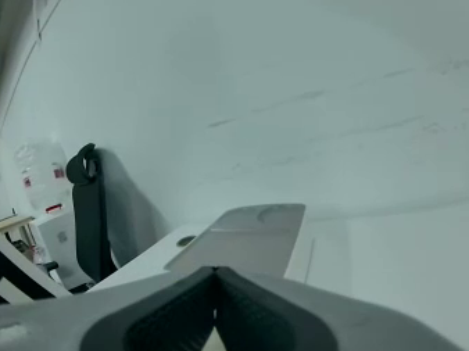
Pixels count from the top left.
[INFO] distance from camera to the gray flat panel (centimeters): 35.0
